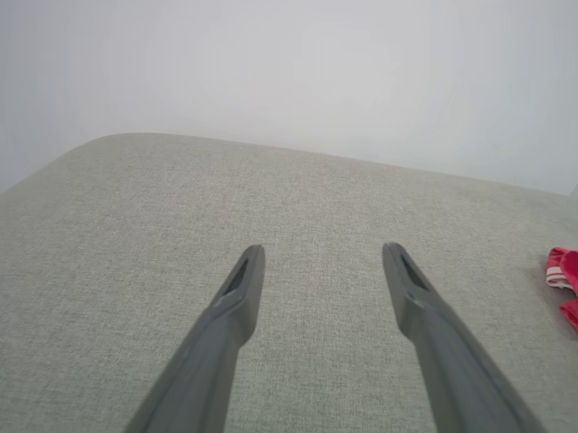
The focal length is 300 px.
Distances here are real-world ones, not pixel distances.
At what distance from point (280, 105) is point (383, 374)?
0.527 m

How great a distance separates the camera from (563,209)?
0.394 metres

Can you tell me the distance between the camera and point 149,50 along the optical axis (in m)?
0.558

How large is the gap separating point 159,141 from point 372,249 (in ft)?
1.185

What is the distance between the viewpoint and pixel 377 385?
19.0 cm

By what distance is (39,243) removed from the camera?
0.274 metres

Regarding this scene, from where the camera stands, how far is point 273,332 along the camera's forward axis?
21.3 cm

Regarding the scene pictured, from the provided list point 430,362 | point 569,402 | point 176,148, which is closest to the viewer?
point 430,362

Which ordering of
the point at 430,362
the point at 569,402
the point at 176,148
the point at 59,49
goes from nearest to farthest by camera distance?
the point at 430,362 < the point at 569,402 < the point at 176,148 < the point at 59,49

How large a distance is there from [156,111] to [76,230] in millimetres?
410

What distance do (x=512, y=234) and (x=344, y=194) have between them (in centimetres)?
20.3

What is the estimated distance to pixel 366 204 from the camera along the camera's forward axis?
13.59 inches

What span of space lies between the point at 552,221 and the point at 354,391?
37.3 cm

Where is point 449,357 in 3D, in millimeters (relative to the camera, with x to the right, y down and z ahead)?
(35, 31, 61)

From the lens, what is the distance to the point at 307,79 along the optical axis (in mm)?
566

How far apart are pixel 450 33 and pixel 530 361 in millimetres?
548

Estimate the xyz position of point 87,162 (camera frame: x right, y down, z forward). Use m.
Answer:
(-0.255, -0.069, 0.401)

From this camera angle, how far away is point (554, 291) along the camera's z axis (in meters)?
0.252

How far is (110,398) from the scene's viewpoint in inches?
6.98

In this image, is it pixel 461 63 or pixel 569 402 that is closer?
pixel 569 402

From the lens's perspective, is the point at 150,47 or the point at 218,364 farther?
the point at 150,47

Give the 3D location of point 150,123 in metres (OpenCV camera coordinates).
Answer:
(-0.282, -0.191, 0.636)
